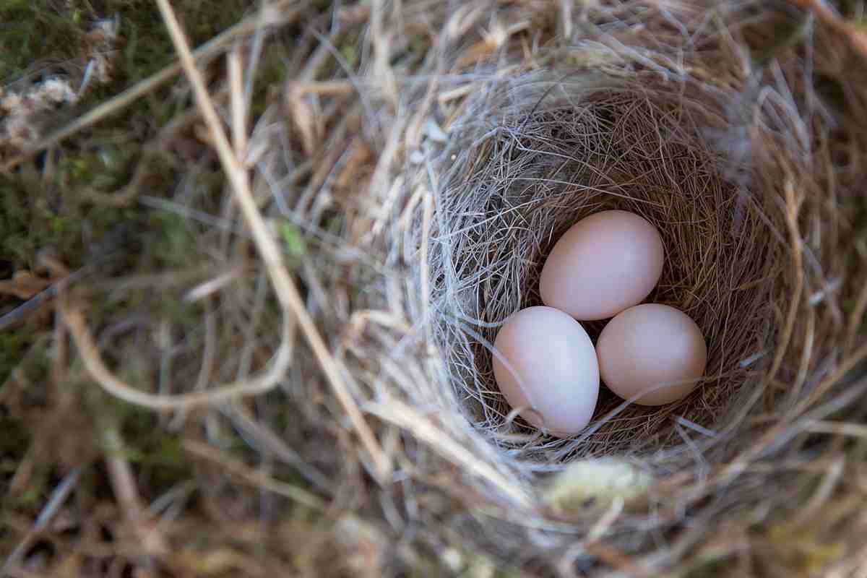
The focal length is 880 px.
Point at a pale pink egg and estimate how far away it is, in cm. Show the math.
Location: (602, 265)
Endpoints: (542, 300), (658, 233)
Span in pixels = sqrt((658 - 542)^2 + (300 - 233)^2) = 134 px
Real span: about 1.9 cm
Depth = focal length * real span / span in pixels = 880 * 1.9 / 134 = 12.5 cm
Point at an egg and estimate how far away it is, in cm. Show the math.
Location: (547, 369)
Endpoints: (521, 310), (575, 433)
Span in pixels = sqrt((575 - 521)^2 + (433 - 310)^2) = 134 px
Real span: about 1.8 cm
Depth = focal length * real span / span in pixels = 880 * 1.8 / 134 = 11.8 cm
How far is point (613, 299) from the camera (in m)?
0.13
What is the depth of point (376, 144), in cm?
9.5
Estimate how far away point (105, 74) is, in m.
0.10
